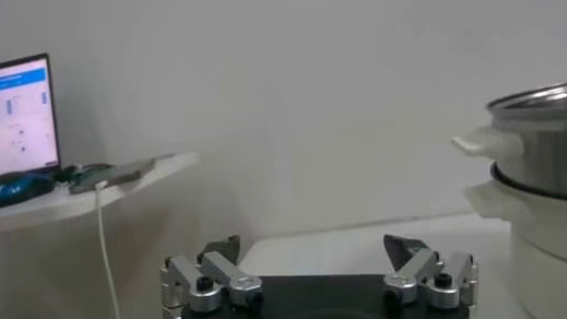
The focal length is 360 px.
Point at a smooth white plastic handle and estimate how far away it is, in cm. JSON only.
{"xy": [491, 143], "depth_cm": 32.3}
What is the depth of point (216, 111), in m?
0.735
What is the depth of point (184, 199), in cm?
78.3
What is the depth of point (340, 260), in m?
0.583
